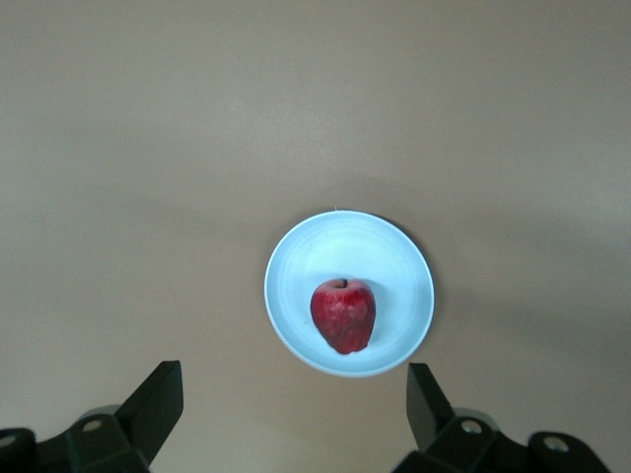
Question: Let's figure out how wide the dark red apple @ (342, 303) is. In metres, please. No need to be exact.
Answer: It measures about 0.07 metres.

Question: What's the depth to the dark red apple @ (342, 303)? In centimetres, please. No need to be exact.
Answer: It's roughly 41 centimetres from the lens.

